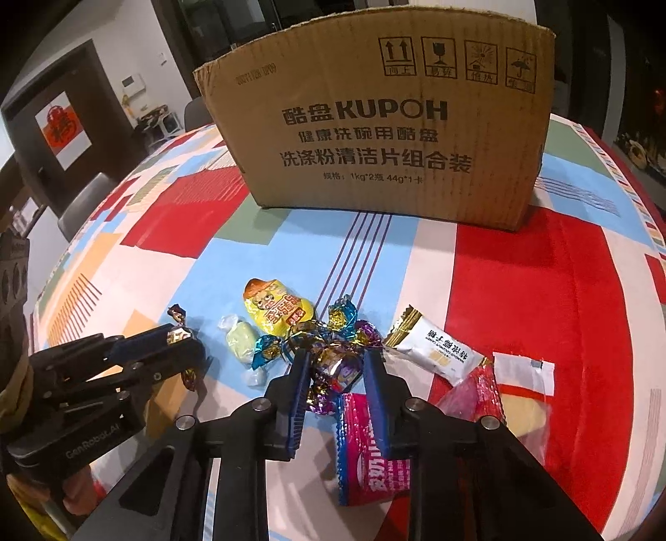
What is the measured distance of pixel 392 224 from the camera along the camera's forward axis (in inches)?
7.33

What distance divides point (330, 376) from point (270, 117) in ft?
0.536

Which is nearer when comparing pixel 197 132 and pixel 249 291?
pixel 249 291

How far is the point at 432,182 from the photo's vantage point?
0.494ft

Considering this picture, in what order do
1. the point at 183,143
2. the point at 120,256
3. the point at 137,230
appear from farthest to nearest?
1. the point at 183,143
2. the point at 137,230
3. the point at 120,256

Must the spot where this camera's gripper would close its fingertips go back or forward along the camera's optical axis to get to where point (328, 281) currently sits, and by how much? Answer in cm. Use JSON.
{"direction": "forward", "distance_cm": 4.0}

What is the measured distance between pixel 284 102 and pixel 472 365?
18.6 cm

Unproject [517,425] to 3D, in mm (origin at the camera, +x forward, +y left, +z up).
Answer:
(86, -86, -66)

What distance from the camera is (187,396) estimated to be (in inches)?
5.53

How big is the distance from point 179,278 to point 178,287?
0.47 inches

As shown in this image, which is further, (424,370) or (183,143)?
(183,143)

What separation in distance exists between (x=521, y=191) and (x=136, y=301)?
1.145ft

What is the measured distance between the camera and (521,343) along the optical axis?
0.115 meters

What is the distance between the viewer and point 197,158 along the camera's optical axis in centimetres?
42.2

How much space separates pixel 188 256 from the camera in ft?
0.737

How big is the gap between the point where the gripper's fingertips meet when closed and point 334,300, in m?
0.041

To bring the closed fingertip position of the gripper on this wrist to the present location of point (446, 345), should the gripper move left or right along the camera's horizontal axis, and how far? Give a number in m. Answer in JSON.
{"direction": "right", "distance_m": 0.053}

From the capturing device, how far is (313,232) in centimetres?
20.0

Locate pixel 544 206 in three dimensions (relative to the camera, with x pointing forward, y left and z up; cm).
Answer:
(16.6, -18.7, 7.2)

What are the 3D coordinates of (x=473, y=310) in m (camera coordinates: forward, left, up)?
(0.134, -0.080, -0.014)

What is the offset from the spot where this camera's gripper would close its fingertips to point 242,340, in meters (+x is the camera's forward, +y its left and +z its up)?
(0.014, 0.057, 0.004)

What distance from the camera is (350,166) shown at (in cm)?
16.3

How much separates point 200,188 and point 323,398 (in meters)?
0.341

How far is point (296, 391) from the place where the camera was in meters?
0.088

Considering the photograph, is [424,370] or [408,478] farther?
[424,370]

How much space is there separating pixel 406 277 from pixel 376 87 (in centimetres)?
11.6

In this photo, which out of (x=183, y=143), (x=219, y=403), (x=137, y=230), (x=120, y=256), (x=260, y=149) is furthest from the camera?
(x=183, y=143)
